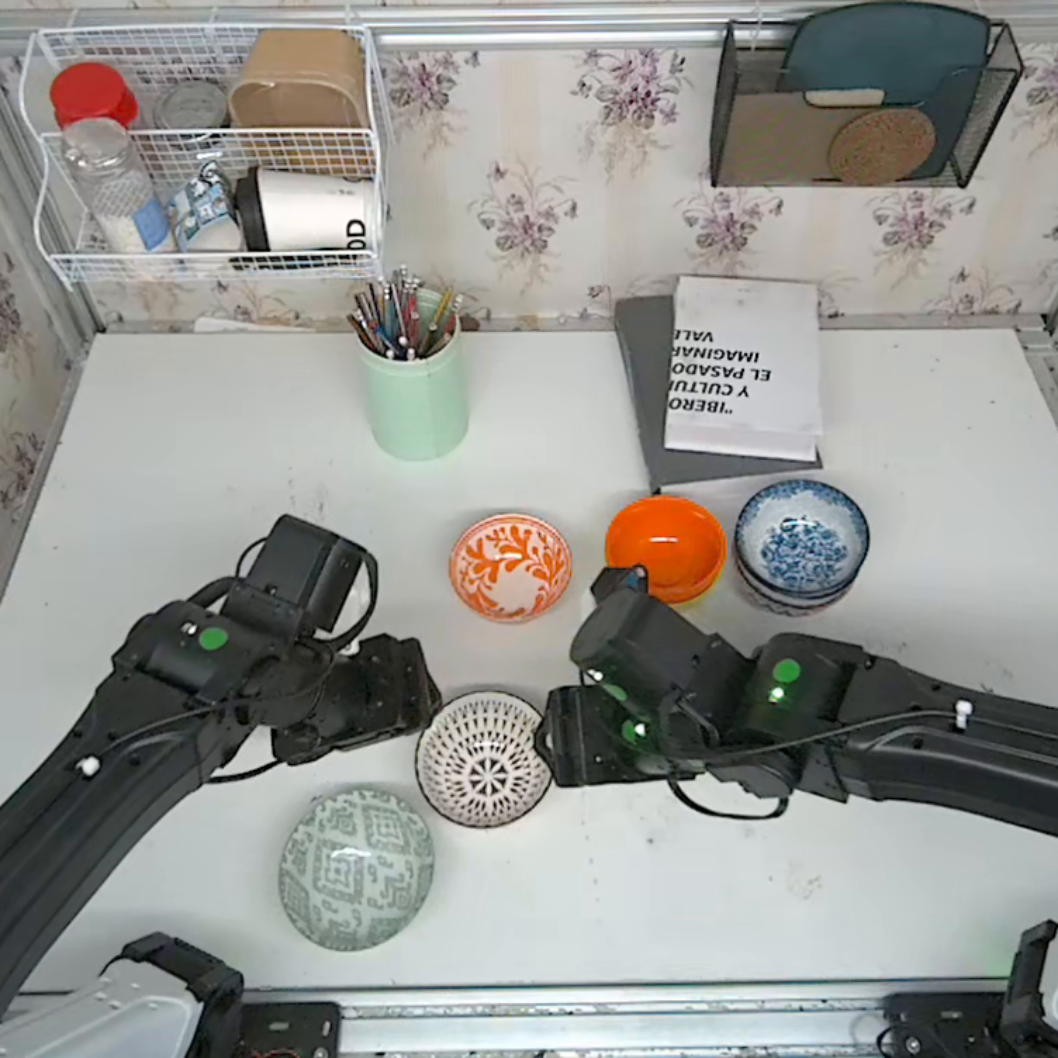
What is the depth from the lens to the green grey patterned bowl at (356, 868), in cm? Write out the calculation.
Opposite edges: (280, 868), (432, 868)
Physical size ~ 11.8 cm
Size in the image = 432 - 280 = 152 px
Focal length ~ 1030 px
Distance = focal length * physical size / size in the image = 1030 * 11.8 / 152 = 80.0 cm
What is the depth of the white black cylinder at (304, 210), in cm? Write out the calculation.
Opposite edges: (234, 210), (373, 210)
Physical size ~ 12.4 cm
Size in the image = 373 - 234 = 139 px
Distance = focal length * physical size / size in the image = 1030 * 12.4 / 139 = 91.9 cm
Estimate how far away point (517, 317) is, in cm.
126.7
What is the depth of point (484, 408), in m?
1.153
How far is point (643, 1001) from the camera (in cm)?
78.4
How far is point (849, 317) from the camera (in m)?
1.265
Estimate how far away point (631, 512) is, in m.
0.973
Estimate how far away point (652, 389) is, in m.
1.117
